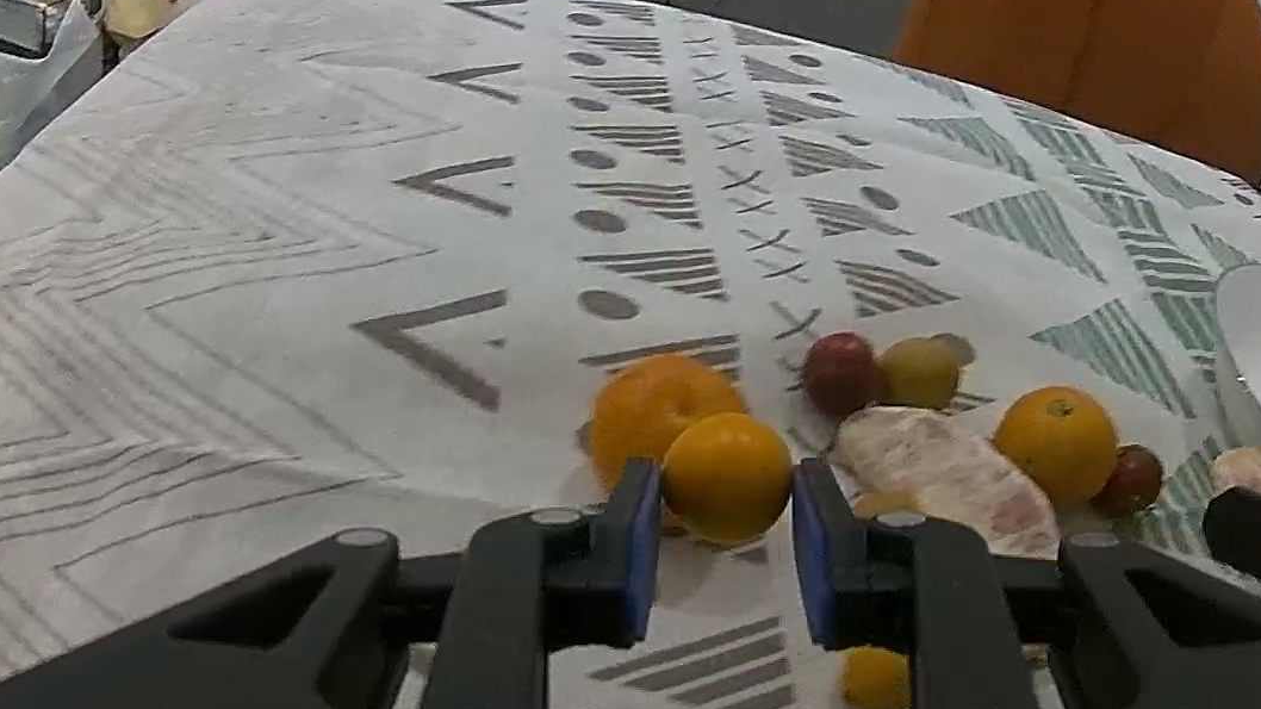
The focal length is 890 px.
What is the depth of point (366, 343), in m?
0.232
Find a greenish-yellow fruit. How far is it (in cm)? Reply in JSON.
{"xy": [920, 371], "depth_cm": 26.9}
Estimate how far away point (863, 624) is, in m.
0.099
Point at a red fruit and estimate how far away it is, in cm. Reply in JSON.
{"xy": [839, 371], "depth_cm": 26.2}
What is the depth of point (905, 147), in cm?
43.3
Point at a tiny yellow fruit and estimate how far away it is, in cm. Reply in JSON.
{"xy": [875, 678], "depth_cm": 18.6}
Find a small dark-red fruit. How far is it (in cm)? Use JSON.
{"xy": [1137, 478], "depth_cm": 25.9}
